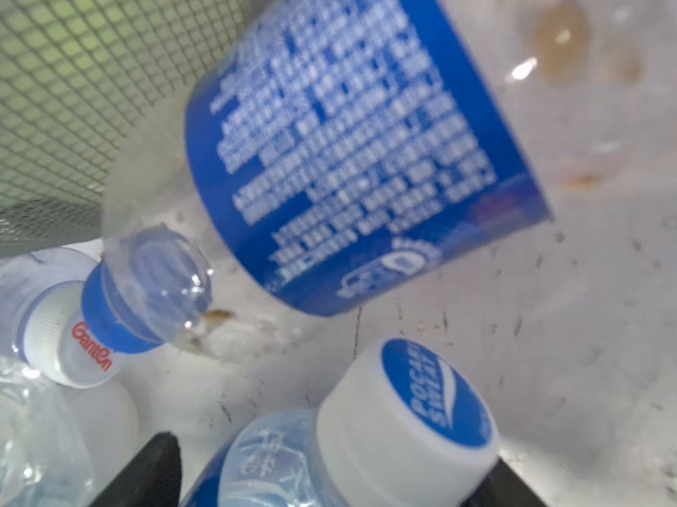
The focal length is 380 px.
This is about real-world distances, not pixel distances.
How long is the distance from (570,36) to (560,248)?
0.043 metres

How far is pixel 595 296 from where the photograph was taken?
3.66 inches

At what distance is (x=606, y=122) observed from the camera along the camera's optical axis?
0.273 ft

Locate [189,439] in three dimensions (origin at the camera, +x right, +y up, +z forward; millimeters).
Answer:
(-62, -71, 156)

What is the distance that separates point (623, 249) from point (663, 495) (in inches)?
2.15

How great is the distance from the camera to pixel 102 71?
0.071m

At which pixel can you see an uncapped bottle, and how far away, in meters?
[333,139], 0.049 meters

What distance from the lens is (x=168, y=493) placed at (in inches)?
3.38

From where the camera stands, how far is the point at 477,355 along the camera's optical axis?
107 mm

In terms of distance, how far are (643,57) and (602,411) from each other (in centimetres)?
7.4

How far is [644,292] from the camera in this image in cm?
8.9

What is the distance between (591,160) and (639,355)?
0.043 metres

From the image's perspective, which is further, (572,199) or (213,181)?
(572,199)

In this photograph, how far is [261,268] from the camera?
61mm

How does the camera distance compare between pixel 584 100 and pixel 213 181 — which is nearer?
pixel 213 181

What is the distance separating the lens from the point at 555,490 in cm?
10.5

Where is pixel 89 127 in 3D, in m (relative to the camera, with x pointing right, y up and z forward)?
(-0.055, 0.026, 0.078)

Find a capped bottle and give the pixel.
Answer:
(339, 489)

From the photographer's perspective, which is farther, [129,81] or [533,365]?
[533,365]
